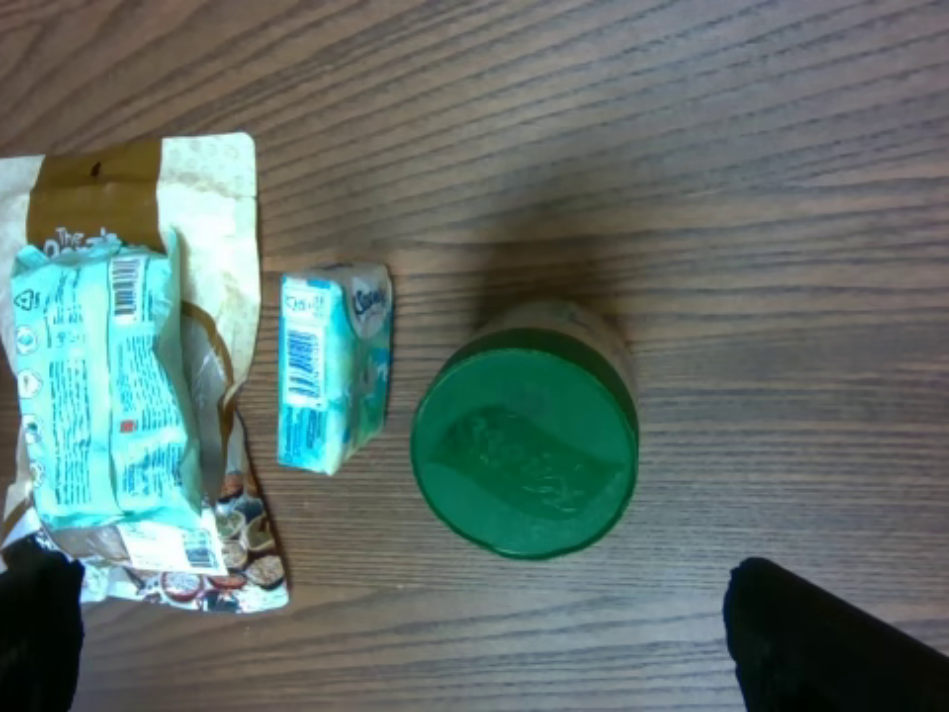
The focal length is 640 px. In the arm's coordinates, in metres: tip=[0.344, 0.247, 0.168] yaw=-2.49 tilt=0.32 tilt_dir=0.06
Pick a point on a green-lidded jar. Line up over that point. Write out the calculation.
Green-lidded jar: at (528, 426)
Where the gripper would land: (505, 399)
Gap right in the image ≈ 0.007 m
Gap up in the image ≈ -0.007 m
Image right, in the arm's axes = (cos(yaw), sin(yaw)) = (cos(-2.49), sin(-2.49)) = (-0.795, -0.606)
Image up, in the arm's axes = (-sin(yaw), cos(yaw)) = (0.606, -0.795)
Move = gap right · image right + gap up · image up = 0.007 · (-0.795, -0.606) + (-0.007) · (0.606, -0.795) = (-0.010, 0.001) m
Target = tip + move = (0.344, 0.247) + (-0.010, 0.001) = (0.334, 0.248) m
Distance to move = √((-0.010)² + 0.001²) = 0.010 m
Lined up before moving (within 0.02 m)? 0.010 < 0.02, so yes
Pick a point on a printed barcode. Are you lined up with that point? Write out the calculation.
Printed barcode: at (123, 273)
Where the gripper would land: (505, 399)
Gap right in the image ≈ -0.168 m
Gap up in the image ≈ 0.022 m
Image right, in the arm's axes = (cos(yaw), sin(yaw)) = (cos(-2.49), sin(-2.49)) = (-0.795, -0.606)
Image up, in the arm's axes = (-sin(yaw), cos(yaw)) = (0.606, -0.795)
Move = gap right · image right + gap up · image up = -0.168 · (-0.795, -0.606) + 0.022 · (0.606, -0.795) = (0.147, 0.084) m
Target = tip + move = (0.344, 0.247) + (0.147, 0.084) = (0.491, 0.331) m
Distance to move = √(0.147² + 0.084²) = 0.169 m
Lined up (within 0.02 m)? 0.169 ≥ 0.02, so no
